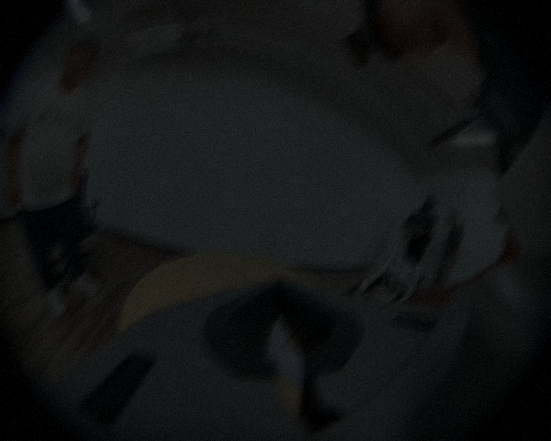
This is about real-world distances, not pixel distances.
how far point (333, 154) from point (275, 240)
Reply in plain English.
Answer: The real-world distance between point (333, 154) and point (275, 240) is approximately 153 centimeters.
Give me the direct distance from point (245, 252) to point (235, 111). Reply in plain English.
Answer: The direct distance between point (245, 252) and point (235, 111) works out to 185 centimeters.
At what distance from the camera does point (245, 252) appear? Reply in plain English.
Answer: From the viewpoint of this photo, point (245, 252) is 173 centimeters away.
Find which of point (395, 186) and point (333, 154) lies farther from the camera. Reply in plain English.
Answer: Measured from the camera, the farther of point (395, 186) and point (333, 154) is point (395, 186).
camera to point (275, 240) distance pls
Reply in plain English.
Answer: As far as I can tell, point (275, 240) is 180 centimeters from the camera.
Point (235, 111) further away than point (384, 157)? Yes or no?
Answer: no
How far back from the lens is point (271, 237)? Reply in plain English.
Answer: Looking through the camera, point (271, 237) is about 177 centimeters away.
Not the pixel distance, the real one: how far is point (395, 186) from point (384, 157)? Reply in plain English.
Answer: The direct distance between point (395, 186) and point (384, 157) works out to 72 centimeters.
